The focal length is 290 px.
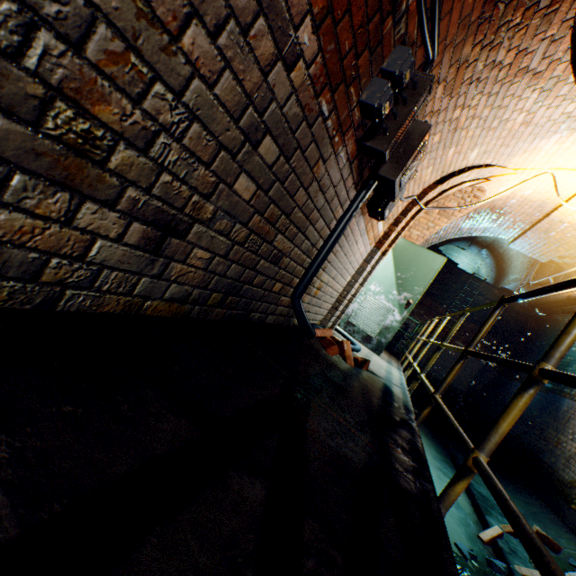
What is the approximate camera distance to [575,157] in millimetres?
3809

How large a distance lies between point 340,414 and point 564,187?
214 inches

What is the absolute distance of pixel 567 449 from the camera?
5.44 m

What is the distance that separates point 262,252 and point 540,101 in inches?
135

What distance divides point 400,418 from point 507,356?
1052 cm

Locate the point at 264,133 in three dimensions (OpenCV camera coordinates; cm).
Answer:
(-10, -62, 116)

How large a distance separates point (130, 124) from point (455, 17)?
2.05 m

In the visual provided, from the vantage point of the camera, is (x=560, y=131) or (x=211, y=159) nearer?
(x=211, y=159)

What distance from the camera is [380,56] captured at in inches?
57.4

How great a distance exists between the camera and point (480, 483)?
4969 mm

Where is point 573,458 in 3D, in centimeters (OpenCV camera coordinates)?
(515, 307, 519)

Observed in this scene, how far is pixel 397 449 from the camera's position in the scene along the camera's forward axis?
61.1 inches

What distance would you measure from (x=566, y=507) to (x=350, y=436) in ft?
19.6

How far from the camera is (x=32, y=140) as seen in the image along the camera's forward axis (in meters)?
0.63

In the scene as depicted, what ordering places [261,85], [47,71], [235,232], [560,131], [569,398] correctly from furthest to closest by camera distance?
[569,398] → [560,131] → [235,232] → [261,85] → [47,71]

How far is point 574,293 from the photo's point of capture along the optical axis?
4.63m

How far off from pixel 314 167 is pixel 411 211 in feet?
8.98

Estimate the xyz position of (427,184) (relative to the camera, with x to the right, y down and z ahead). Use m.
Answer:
(1.84, -1.36, 3.78)

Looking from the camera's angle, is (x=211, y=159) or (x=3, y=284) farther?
(x=211, y=159)

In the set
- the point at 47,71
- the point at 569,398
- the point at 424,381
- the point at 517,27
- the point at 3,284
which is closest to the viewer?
the point at 47,71

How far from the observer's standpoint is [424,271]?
520cm

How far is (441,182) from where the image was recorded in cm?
381

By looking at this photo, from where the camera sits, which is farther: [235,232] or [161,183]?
[235,232]
